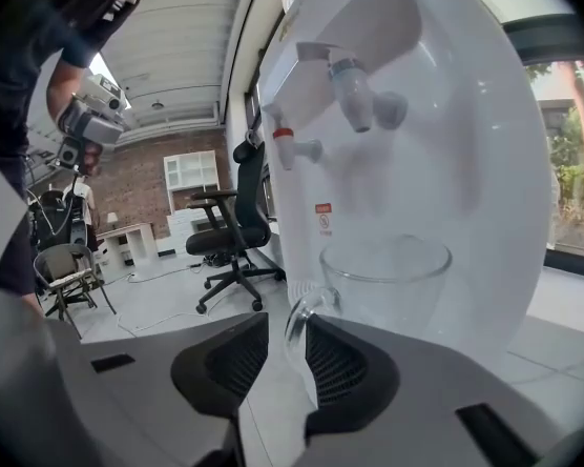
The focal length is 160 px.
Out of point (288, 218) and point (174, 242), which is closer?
point (288, 218)

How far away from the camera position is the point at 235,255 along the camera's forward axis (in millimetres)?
1128

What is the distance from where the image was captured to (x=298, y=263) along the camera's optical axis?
0.252m

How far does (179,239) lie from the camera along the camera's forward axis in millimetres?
2452

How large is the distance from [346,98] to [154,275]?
8.333 feet

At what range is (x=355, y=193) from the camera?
0.151 m

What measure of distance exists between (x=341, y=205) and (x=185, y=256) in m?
3.048

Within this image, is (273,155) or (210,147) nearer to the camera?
(273,155)

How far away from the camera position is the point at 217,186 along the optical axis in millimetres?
3011

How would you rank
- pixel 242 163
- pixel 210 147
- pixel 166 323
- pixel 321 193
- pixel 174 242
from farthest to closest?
pixel 210 147 → pixel 174 242 → pixel 242 163 → pixel 166 323 → pixel 321 193

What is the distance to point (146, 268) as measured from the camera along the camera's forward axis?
6.519 ft

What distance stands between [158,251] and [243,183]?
294.7cm

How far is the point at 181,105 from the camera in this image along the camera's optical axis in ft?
7.203

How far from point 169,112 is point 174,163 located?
1.096m

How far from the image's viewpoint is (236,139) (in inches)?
87.90

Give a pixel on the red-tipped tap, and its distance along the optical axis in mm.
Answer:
(291,147), 166 mm

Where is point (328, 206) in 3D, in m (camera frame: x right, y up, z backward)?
(0.044, 0.033, -0.190)

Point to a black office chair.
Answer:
[223,236]

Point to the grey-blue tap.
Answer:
[358, 94]

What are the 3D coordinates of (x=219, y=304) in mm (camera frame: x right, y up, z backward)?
(-510, -497, -1001)

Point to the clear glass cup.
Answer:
(386, 279)

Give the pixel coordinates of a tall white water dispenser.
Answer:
(458, 179)
